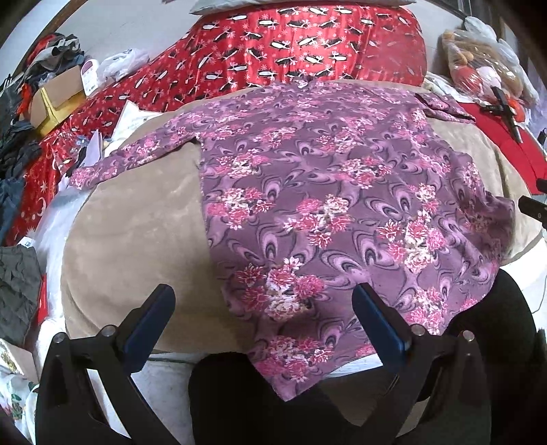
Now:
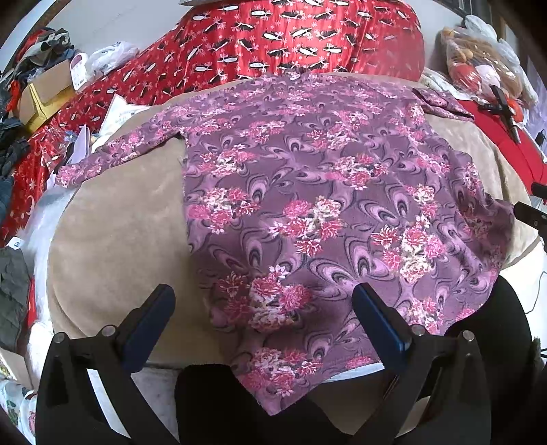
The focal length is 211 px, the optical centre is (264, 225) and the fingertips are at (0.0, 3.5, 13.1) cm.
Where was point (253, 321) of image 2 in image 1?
[270, 309]
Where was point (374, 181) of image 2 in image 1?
[378, 180]
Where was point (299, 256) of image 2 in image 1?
[312, 248]
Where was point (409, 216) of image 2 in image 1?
[411, 211]
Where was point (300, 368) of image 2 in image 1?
[313, 356]
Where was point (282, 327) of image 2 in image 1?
[296, 315]
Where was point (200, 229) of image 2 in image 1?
[219, 225]
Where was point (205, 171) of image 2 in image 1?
[222, 173]
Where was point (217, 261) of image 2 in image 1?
[236, 253]
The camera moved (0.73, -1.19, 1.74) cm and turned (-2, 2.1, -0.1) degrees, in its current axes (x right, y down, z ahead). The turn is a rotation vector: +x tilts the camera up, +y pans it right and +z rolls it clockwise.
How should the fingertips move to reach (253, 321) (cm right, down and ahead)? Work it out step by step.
In image 1: (270, 309)
Lens distortion: too large to triangulate
Estimated depth ≈ 17.0 cm
Right of the camera ≈ -0.9 cm
Down from the camera ≈ 8.4 cm
Offset = (right, down, depth) - fingertips = (-0.9, 8.4, 17.0) - (0.0, 3.5, 13.1) = (-0.9, 4.9, 3.9) cm
If I closed now, would that point be between the fingertips? no
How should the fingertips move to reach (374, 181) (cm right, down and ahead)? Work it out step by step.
In image 1: (378, 180)
Lens distortion: too large to triangulate
Estimated depth ≈ 20.0 cm
Right of the camera ≈ 11.7 cm
Down from the camera ≈ -4.7 cm
Offset = (right, down, depth) - fingertips = (11.7, -4.7, 20.0) - (0.0, 3.5, 13.1) = (11.7, -8.2, 6.9) cm
If I closed now, would that point be between the fingertips? no
